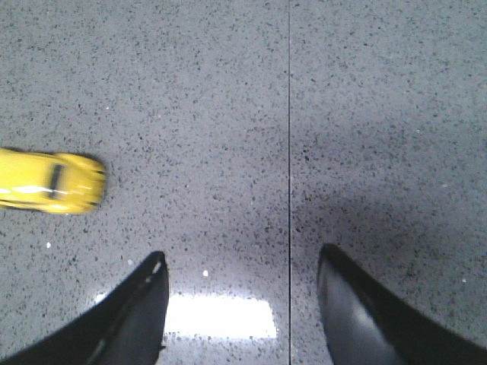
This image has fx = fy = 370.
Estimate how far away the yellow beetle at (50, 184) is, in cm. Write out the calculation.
Physical size ≈ 4.4 cm
Edge pixels: (48, 211), (53, 154)
Apparent size = sqrt((53 - 48)^2 + (211 - 154)^2) = 57 px
Distance = focal length * physical size / apparent size = 370 * 4.4 / 57 = 28.6 cm
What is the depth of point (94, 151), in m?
0.308
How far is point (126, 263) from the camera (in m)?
0.288
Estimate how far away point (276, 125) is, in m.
0.294
